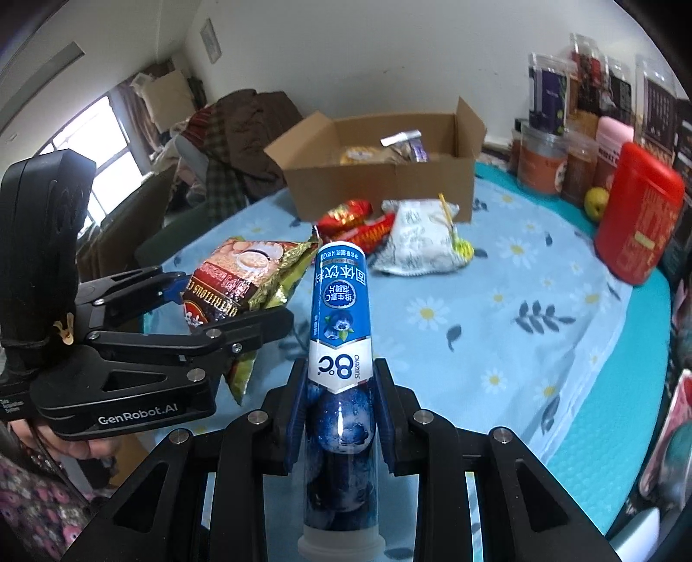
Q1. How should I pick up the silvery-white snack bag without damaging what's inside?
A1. Grip it gently by an edge, without squeezing.

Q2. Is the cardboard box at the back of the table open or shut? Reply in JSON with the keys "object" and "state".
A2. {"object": "cardboard box", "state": "open"}

Q3. For my depth test, please say which of the spot at pixel (490, 473) and the spot at pixel (353, 106) is the farther object.
A3. The spot at pixel (353, 106).

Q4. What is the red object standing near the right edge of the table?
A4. It is a red plastic container with a red lid.

Q5. Between the tabletop at (540, 302) and the spot at pixel (186, 151), what's the distance?
A5. Roughly 91 centimeters.

Q6. Camera distance of the spot at pixel (186, 151)?
A6. Roughly 63 centimeters.

Q7. Next: the spot at pixel (520, 232) or the tabletop at (540, 302), which is closer to the camera?
A7. The tabletop at (540, 302).

